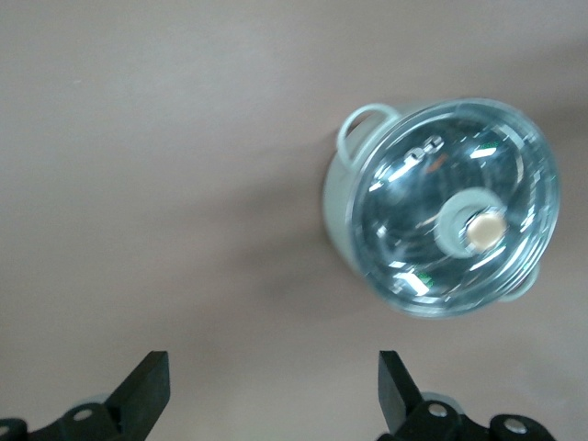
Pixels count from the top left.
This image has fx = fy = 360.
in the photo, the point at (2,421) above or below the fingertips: below
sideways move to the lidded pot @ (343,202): right: 6 cm
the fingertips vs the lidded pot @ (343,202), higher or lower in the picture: lower
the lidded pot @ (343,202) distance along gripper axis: 23 cm
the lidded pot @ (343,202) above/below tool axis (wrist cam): up: 7 cm
